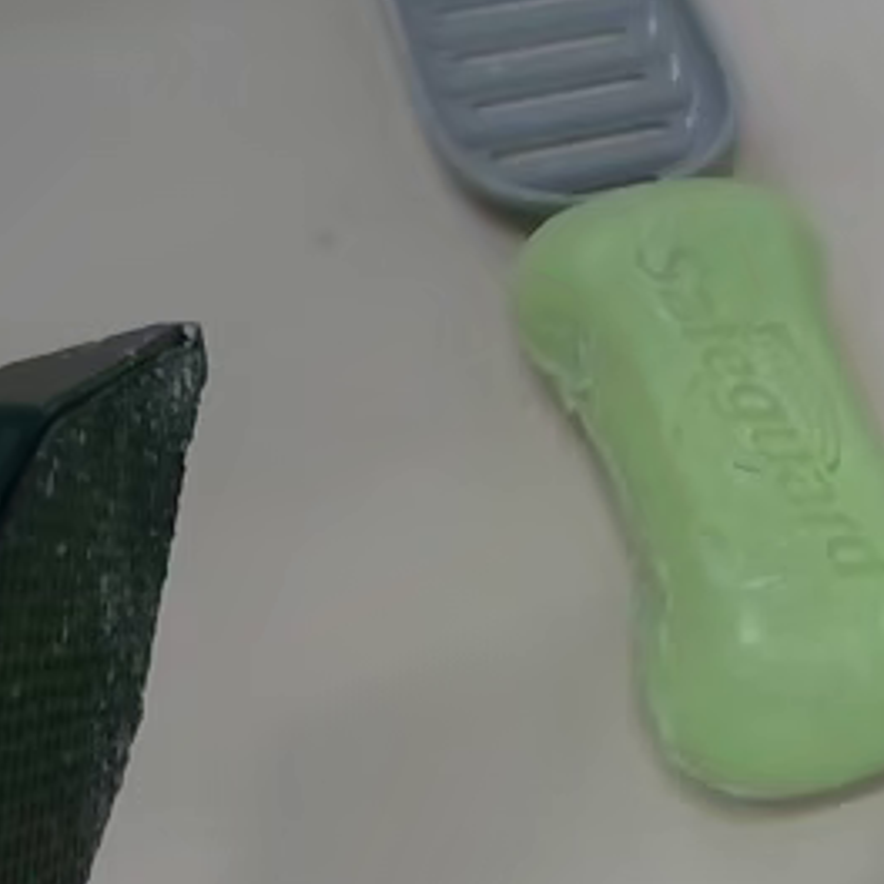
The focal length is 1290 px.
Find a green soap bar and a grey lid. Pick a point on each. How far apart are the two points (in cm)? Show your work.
Green soap bar: at (822, 634), depth ~ 15.9 cm
Grey lid: at (567, 75), depth ~ 23.0 cm
Offset across the image ~ 8.5 cm
Depth offset = 23.0 - 15.9 = 7.1 cm
Straight-line distance = sqrt(offset across the image**2 + depth offset**2) = sqrt(8.5**2 + 7.1**2) = 11.1 cm
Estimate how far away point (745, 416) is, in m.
0.173
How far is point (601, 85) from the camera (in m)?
0.229
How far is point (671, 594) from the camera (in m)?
0.170
